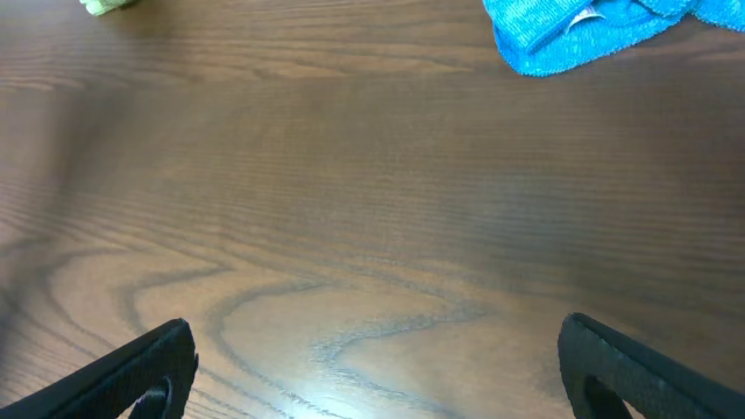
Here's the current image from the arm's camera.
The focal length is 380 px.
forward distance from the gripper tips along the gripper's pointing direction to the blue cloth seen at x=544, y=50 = 214 millimetres
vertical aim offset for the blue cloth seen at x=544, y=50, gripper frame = 62 millimetres up
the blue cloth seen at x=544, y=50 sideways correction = 121 millimetres right
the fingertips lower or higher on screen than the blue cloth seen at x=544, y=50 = lower
